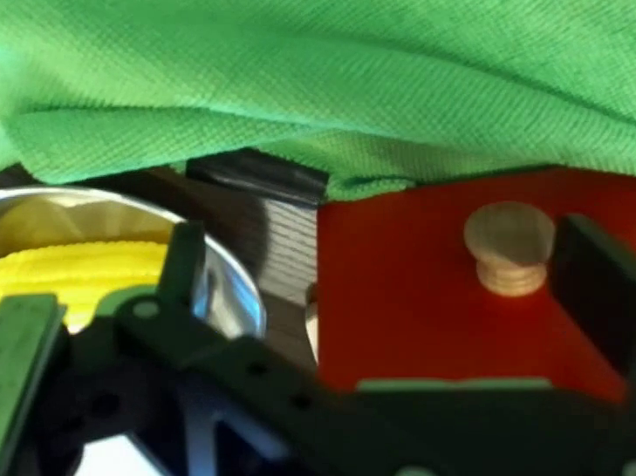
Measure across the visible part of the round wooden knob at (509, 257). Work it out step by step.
Physical size ≈ 2.9 cm
Edges: (509, 201), (509, 297)
Size in pixels = 297 - 201 = 96 px
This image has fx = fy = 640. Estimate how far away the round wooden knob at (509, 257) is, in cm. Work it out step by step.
Distance = focal length × physical size / size in pixels = 640 × 2.9 / 96 = 19.3 cm
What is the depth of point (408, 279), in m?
0.192
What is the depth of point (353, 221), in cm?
22.0
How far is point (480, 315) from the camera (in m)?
0.177
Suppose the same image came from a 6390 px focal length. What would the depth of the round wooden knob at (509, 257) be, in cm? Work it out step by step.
Distance = focal length × physical size / size in pixels = 6390 × 2.9 / 96 = 193.0 cm
